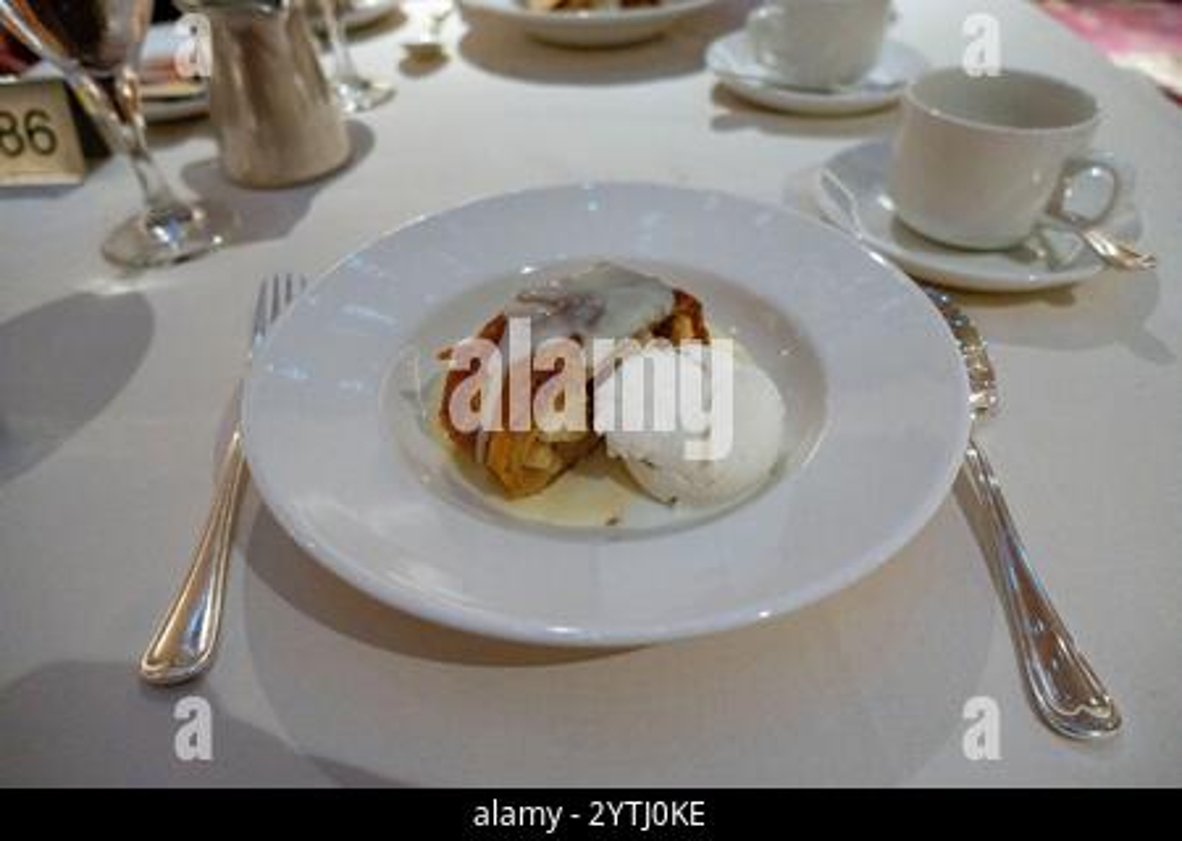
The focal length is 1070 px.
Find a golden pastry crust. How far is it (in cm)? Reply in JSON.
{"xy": [537, 445], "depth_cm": 35.2}
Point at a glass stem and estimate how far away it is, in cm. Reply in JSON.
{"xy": [127, 135], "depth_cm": 49.4}
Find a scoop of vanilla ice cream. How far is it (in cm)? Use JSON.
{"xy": [681, 440], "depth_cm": 34.1}
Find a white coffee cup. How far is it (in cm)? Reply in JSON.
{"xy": [991, 156], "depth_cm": 41.7}
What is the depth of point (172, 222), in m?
0.508
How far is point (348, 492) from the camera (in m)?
0.317
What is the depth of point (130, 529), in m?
0.352
